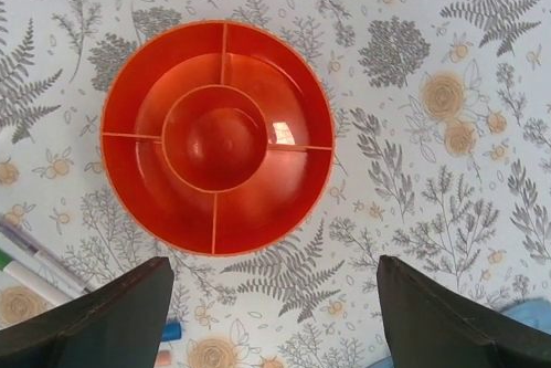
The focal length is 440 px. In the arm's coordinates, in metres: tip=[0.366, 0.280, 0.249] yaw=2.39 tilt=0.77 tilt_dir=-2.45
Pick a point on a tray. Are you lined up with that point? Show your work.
Tray: at (245, 208)
Where the gripper would land if lowered straight down: (246, 206)
Offset right in the picture ~ 0.000 m
Offset up in the picture ~ -0.001 m
Picture right, in the arm's axes = (cos(yaw), sin(yaw)) = (cos(2.39), sin(2.39)) = (-0.731, 0.683)
Picture up, in the arm's axes = (-sin(yaw), cos(yaw)) = (-0.683, -0.731)
Move = offset right * picture right + offset up * picture up = 0.000 * (-0.731, 0.683) + (-0.001) * (-0.683, -0.731) = (0.001, 0.001) m
New position = tip + move = (0.366, 0.280) + (0.001, 0.001) = (0.367, 0.281) m
Length of the move = sqrt(0.001**2 + 0.001**2) = 0.001 m
Lined up (within 0.02 m)? 0.001 < 0.02, so yes
